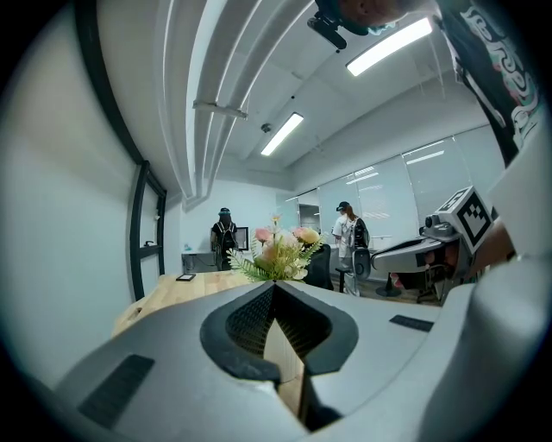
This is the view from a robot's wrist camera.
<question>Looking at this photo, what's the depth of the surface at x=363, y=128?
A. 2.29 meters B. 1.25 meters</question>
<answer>A.</answer>
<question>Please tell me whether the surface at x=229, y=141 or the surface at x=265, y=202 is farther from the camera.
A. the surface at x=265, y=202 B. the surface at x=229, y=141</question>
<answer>A.</answer>
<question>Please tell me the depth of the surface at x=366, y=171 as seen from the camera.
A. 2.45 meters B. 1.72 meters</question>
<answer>A.</answer>
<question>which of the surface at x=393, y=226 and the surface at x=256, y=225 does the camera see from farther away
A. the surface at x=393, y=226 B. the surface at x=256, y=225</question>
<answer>B.</answer>
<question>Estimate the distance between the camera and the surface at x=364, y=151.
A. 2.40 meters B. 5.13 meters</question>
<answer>A.</answer>
